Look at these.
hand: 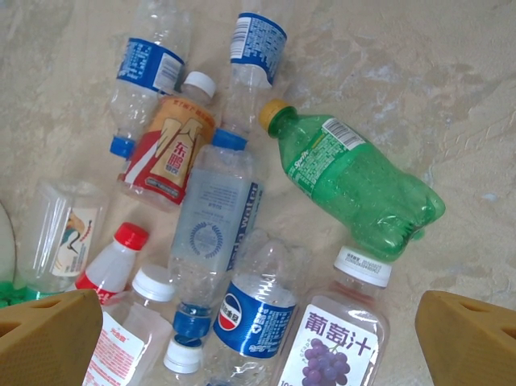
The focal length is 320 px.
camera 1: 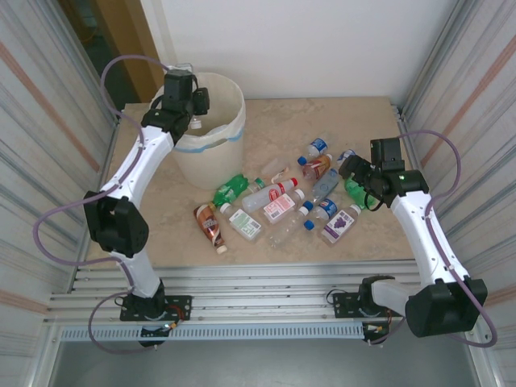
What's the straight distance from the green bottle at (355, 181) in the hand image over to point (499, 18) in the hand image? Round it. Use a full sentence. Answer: The distance of the green bottle at (355, 181) in the hand image from point (499, 18) in the hand image is about 18 centimeters.
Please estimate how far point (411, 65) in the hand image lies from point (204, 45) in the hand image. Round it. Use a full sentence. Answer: The direct distance between point (411, 65) in the hand image and point (204, 45) in the hand image works out to 21 centimeters.
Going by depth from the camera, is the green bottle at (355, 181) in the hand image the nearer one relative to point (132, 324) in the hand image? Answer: Yes.
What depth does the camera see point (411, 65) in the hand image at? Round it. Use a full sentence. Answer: Measured from the camera, point (411, 65) in the hand image is 27 centimeters away.
